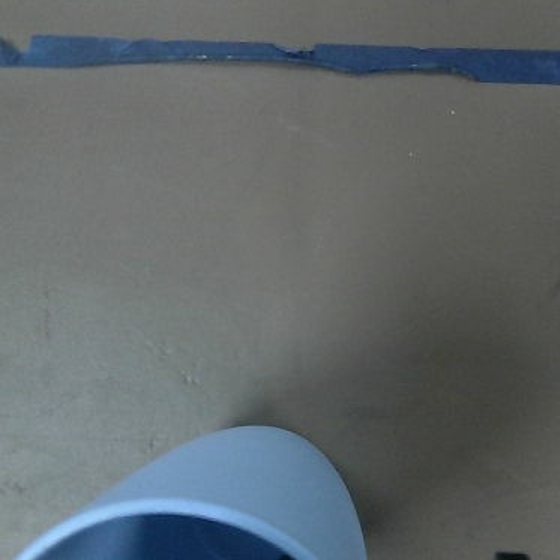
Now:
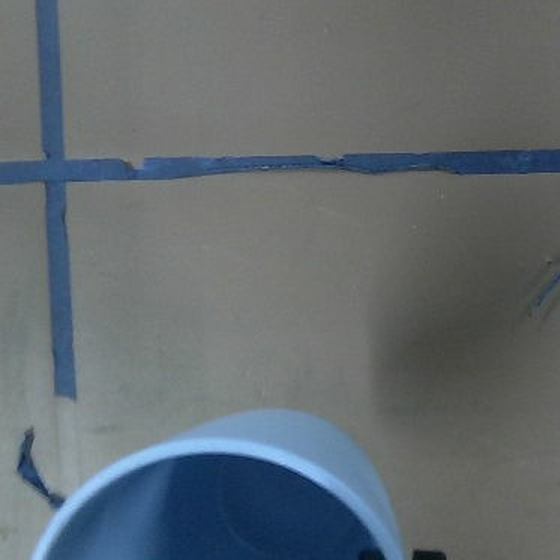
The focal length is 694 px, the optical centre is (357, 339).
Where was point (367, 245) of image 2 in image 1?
[342, 178]
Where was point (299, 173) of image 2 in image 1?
[251, 69]
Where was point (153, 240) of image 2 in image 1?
[41, 156]
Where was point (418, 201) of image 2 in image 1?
[417, 119]
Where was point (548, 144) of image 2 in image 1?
out of view
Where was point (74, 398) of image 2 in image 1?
out of view
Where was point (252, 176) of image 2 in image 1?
[184, 70]
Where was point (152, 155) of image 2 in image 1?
[42, 32]
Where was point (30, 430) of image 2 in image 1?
out of view
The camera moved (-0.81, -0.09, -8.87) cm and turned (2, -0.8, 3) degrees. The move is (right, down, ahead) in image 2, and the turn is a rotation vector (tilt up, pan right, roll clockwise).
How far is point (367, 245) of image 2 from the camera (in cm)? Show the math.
In image 1: (342, 178)
Lens distortion: small
Corrected for the turn = (342, 178) rotated by (-2, 0.8, -3) degrees = (344, 204)
Parallax in y = 204 - 245 = -41 px
Pixels from centre = 204 - 339 = -135 px
Depth = (focal length * move down - pixels from centre * move ahead) / parallax = (694 * (-0.09) - (-135) * (-8.87)) / (-41) = (-62.46 - 1197.45) / (-41) = -1259.91 / (-41) = 30.7 cm
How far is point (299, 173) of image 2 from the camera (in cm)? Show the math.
In image 1: (251, 69)
Lens distortion: small
Corrected for the turn = (251, 69) rotated by (-2, 0.8, -3) degrees = (249, 103)
Parallax in y = 103 - 173 = -70 px
Pixels from centre = 103 - 339 = -236 px
Depth = (focal length * move down - pixels from centre * move ahead) / parallax = (694 * (-0.09) - (-236) * (-8.87)) / (-70) = (-62.46 - 2093.32) / (-70) = -2155.78 / (-70) = 30.8 cm
